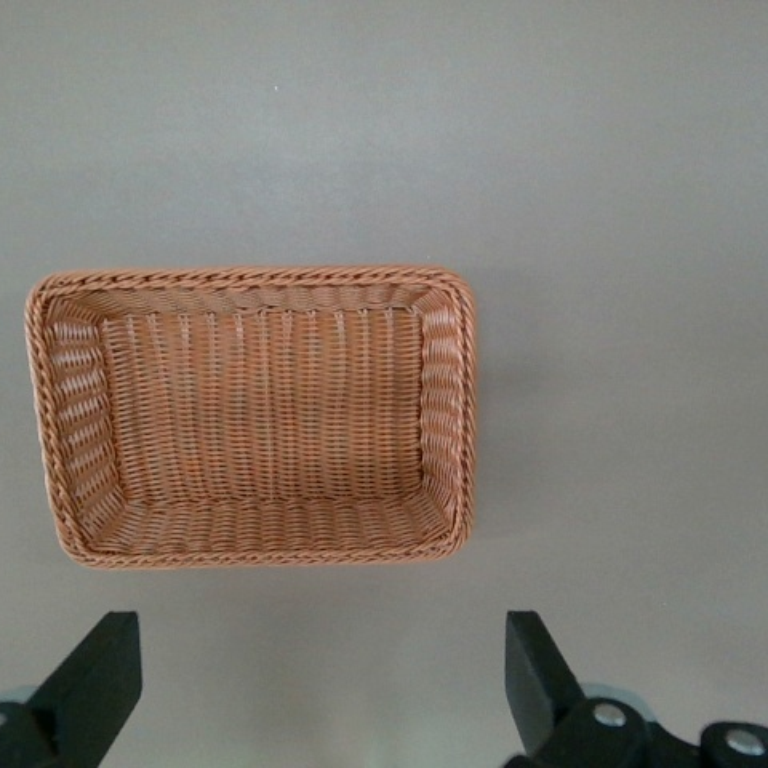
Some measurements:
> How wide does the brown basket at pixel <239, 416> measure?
Something like 23.9 centimeters.
